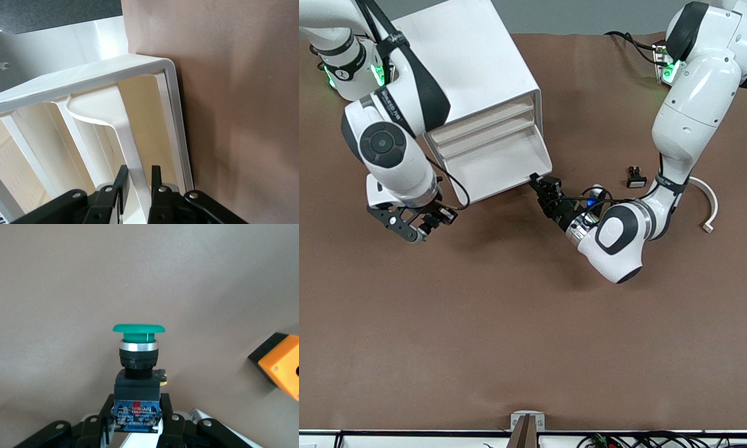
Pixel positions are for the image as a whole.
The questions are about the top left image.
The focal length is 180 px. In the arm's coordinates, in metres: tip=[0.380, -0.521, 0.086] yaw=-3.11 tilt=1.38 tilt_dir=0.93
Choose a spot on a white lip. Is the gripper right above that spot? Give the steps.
White lip: at (125, 135)
Going straight down, the gripper lands at: (139, 182)
Offset right in the image ≈ -0.031 m
Offset up in the image ≈ 0.035 m
Image right, in the arm's axes = (cos(yaw), sin(yaw)) = (cos(-3.11), sin(-3.11)) = (-1.000, -0.032)
Image up, in the arm's axes = (-sin(yaw), cos(yaw)) = (0.032, -1.000)
Move = offset right * image right + offset up * image up = -0.031 * (-1.000, -0.032) + 0.035 * (0.032, -1.000) = (0.032, -0.034) m
New position = tip + move = (0.380, -0.521) + (0.032, -0.034) = (0.412, -0.555) m
Distance to move = sqrt(0.032^2 + (-0.034)^2) = 0.047 m
Lined up (within 0.02 m)? 0.047 >= 0.02, so no
